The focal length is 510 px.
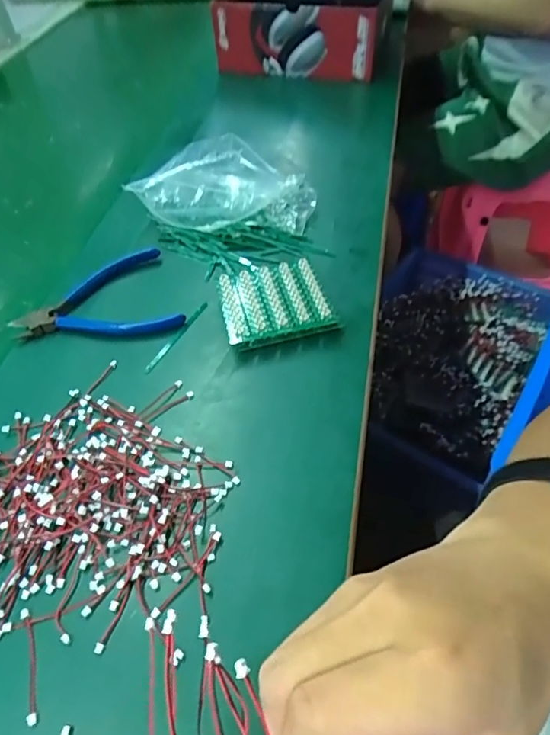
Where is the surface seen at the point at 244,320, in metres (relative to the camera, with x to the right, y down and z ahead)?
(-0.024, -0.038, 0.410)

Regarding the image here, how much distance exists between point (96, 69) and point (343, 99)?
3.010ft

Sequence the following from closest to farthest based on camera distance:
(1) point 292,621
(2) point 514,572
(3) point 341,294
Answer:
(2) point 514,572 < (1) point 292,621 < (3) point 341,294

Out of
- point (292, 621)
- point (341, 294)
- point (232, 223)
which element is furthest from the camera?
point (232, 223)

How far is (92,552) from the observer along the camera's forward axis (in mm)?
309

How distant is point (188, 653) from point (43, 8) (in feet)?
5.187

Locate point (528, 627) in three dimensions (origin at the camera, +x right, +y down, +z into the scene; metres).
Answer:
(0.084, 0.087, 0.168)

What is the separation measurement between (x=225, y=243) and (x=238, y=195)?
66 millimetres

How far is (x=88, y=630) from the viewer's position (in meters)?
0.283

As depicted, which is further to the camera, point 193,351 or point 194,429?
point 193,351

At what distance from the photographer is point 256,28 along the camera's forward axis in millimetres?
744

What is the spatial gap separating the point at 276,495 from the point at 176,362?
14.1cm

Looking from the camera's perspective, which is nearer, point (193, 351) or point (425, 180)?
point (193, 351)

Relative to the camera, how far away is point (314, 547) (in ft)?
1.027

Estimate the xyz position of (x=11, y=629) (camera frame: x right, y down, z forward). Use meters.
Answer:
(-0.149, 0.147, 0.286)

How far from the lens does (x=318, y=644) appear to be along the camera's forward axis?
0.527 feet

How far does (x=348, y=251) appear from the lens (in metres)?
0.493

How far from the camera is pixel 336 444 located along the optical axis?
358 millimetres

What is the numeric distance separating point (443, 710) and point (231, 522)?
0.196m

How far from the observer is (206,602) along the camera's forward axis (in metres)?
0.289

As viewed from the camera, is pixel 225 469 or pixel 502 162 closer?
pixel 225 469

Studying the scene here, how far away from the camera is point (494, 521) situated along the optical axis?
219mm

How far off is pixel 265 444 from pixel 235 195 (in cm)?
29.6
